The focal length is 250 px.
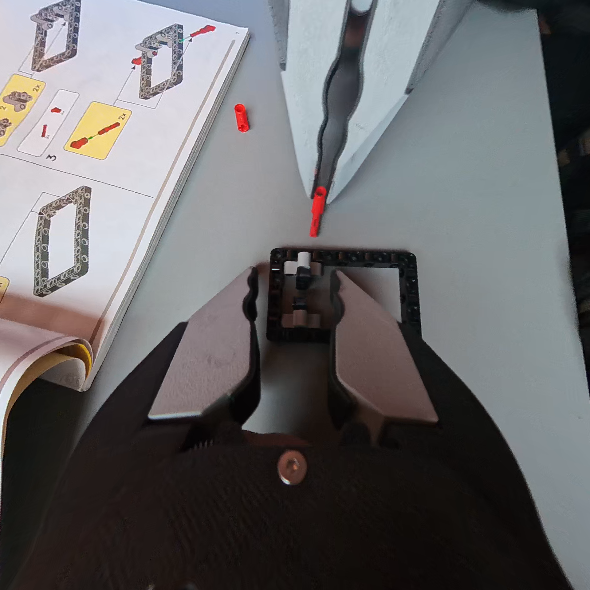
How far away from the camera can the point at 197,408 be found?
6.4cm

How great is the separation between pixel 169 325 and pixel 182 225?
6.4 cm

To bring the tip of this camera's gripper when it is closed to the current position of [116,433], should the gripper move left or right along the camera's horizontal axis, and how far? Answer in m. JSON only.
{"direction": "left", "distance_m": 0.043}

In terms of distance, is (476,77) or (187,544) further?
(476,77)

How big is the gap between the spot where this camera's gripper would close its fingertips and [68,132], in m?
0.18

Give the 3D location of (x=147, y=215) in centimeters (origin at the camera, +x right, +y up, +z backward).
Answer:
(-9.3, 5.0, -15.5)

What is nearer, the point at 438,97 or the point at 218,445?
the point at 218,445

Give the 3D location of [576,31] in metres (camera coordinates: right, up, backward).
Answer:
(0.258, 0.242, -0.227)

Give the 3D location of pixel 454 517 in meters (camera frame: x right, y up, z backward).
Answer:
(0.028, -0.039, -0.043)

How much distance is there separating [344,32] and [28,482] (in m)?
0.27

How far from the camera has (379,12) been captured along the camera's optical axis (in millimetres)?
105

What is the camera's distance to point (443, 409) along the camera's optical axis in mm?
64

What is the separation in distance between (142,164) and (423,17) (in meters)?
0.17

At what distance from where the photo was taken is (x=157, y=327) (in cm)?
14.7

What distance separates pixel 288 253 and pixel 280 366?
0.07 m

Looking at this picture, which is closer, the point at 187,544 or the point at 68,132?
the point at 187,544

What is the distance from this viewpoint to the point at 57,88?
174 mm

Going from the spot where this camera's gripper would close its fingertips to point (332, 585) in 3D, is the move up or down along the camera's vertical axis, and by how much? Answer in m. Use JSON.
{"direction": "down", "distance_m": 0.058}

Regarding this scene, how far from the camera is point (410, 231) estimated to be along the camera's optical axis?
0.16 metres

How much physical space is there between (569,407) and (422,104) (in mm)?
216

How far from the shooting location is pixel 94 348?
138 millimetres

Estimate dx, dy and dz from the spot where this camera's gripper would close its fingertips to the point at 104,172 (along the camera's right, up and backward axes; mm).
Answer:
(-124, 65, -9)

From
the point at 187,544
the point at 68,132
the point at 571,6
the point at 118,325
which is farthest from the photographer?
the point at 571,6

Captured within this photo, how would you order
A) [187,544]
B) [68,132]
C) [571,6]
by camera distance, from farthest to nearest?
[571,6] → [68,132] → [187,544]

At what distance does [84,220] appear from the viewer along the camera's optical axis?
154mm

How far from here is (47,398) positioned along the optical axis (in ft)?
0.45

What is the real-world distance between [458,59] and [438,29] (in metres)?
0.12
